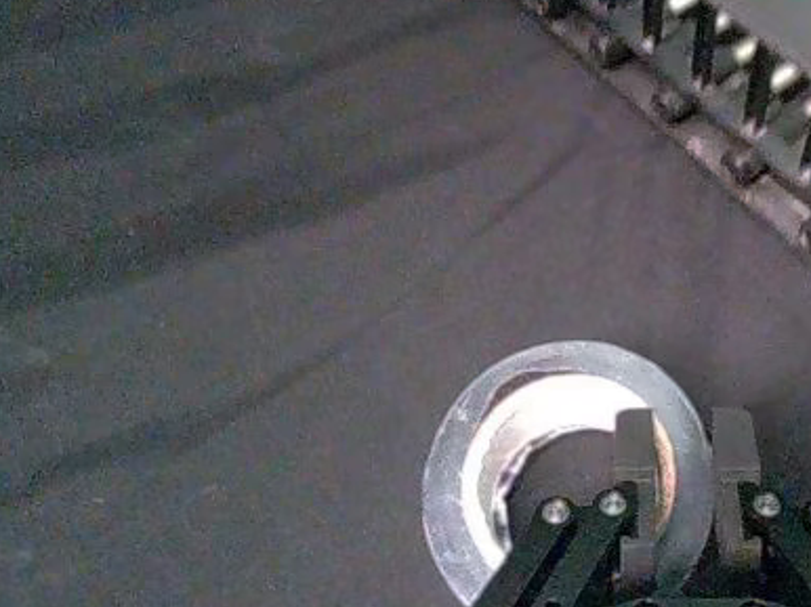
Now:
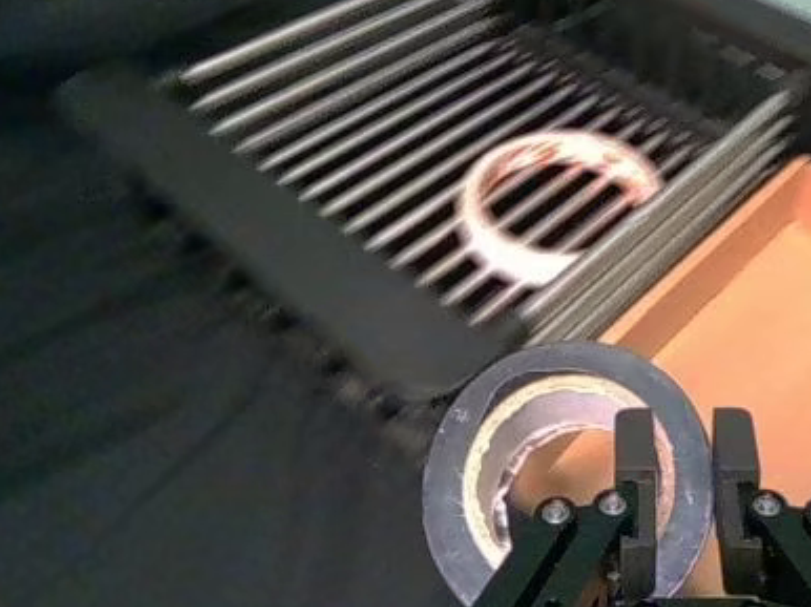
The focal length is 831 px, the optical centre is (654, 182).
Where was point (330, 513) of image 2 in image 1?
[687, 280]
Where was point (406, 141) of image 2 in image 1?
out of view
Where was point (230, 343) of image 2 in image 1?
[556, 76]
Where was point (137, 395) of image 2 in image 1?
[461, 121]
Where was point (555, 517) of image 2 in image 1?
on the gripper
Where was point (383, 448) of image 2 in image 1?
[743, 215]
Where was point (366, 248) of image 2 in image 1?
out of view
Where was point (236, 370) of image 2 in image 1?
[565, 106]
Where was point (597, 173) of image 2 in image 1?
out of view
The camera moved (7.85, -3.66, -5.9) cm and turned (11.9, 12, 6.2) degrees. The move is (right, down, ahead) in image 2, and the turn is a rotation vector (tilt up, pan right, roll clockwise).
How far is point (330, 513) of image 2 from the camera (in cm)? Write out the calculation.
Match in image 1: (687, 280)
Lens distortion: small
Without the rotation = (687, 280) rotated by (-11.9, -12, -6.2) degrees = (530, 470)
Shift in x = 530 - 330 = 200 px
Pixels from centre = 530 - 654 = -124 px
Depth = (focal length · move right - pixels from centre · move ahead) / shift = (831 · 7.85 - (-124) · (-5.9)) / 200 = (6523.35 - 731.6) / 200 = 5791.75 / 200 = 29.0 cm
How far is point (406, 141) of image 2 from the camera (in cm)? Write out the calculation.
Match in image 1: out of view, so can't triangulate
Estimated depth ≈ 41.9 cm
